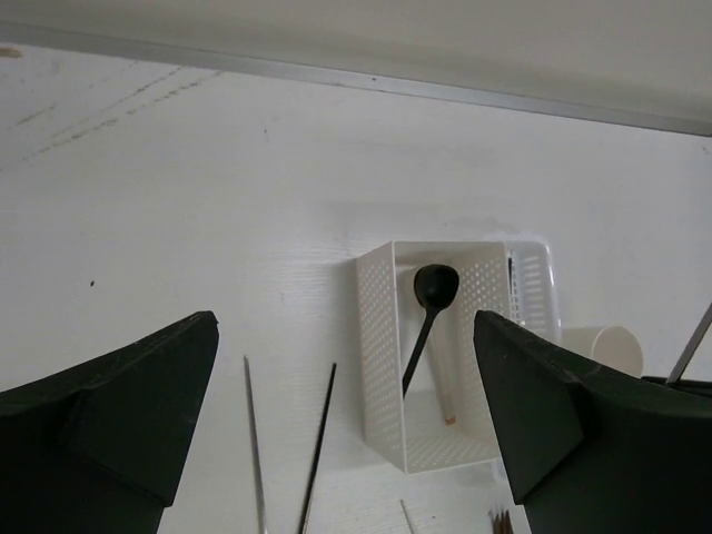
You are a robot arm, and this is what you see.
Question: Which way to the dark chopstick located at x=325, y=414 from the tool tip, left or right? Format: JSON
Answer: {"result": "left"}

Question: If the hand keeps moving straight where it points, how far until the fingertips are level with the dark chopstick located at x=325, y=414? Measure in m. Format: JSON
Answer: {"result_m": 0.085}

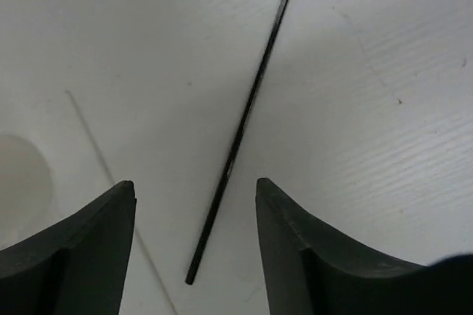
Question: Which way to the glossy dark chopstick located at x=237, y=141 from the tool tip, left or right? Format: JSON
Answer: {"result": "right"}

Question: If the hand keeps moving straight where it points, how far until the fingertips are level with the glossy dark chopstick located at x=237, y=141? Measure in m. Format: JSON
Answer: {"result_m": 0.075}

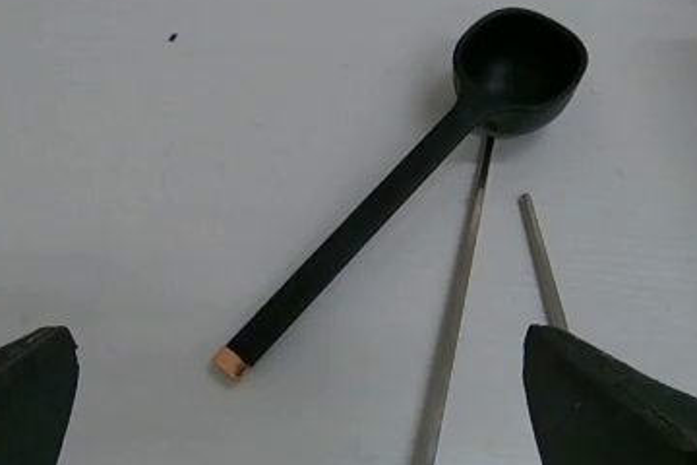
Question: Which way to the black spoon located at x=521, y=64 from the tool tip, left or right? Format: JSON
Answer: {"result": "right"}

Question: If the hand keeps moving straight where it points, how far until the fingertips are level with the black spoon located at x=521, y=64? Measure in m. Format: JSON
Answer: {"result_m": 0.157}

